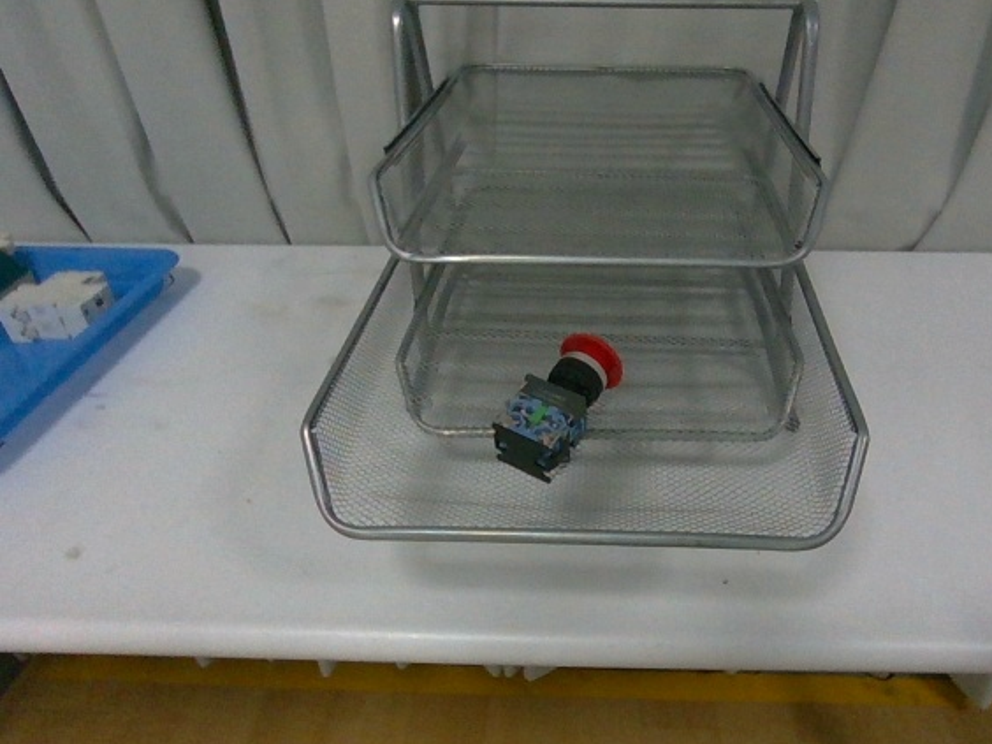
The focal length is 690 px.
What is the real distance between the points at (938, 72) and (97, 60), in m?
0.74
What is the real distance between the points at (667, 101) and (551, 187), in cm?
22.0
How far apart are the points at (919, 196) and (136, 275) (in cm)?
78.7
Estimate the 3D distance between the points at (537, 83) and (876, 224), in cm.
37.4
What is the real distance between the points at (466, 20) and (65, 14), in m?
0.33
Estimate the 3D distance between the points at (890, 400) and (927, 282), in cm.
20.9
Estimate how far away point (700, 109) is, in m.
0.64
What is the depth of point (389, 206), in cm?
41.0
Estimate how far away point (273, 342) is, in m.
0.60
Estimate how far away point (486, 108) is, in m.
0.65
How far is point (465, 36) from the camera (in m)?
0.62
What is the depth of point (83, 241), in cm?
77.1
